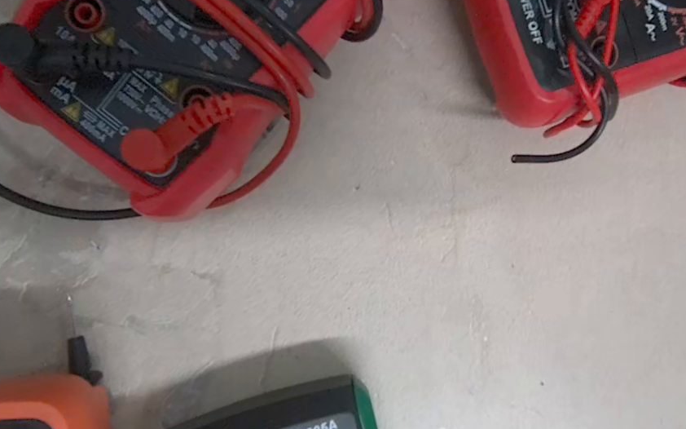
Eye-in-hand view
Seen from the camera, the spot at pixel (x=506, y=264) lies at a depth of 22 centimeters.
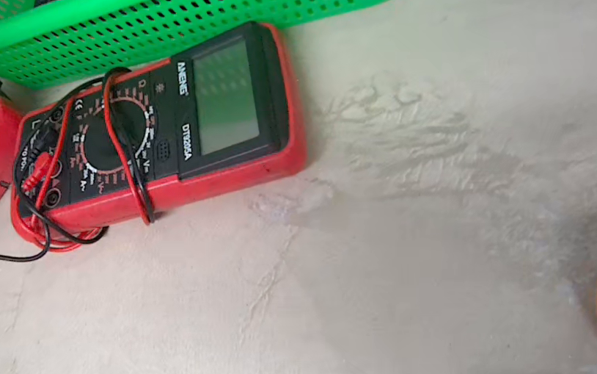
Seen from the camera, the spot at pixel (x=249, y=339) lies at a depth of 26 centimeters.
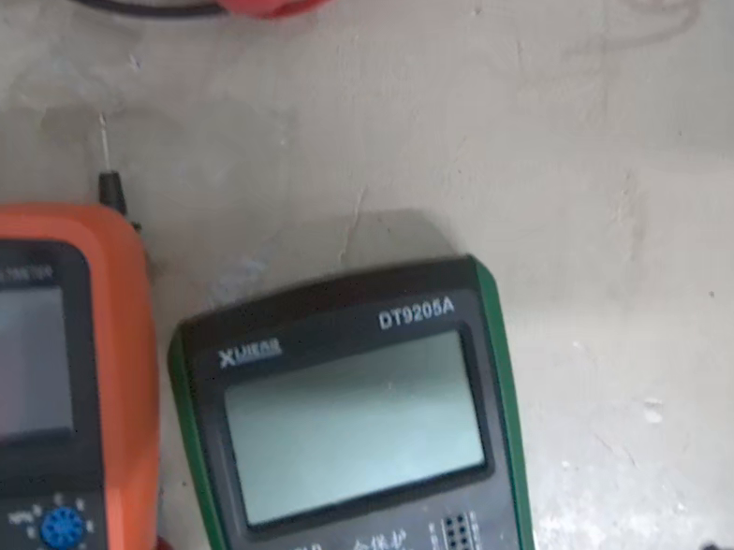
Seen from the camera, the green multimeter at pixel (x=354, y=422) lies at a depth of 16 centimeters.
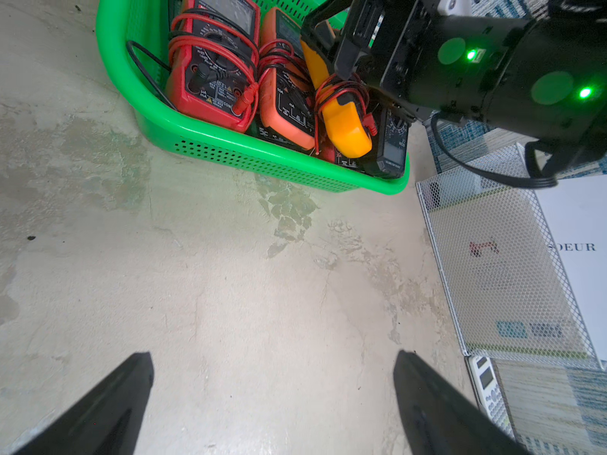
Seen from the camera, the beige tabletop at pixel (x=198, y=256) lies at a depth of 25 centimeters.
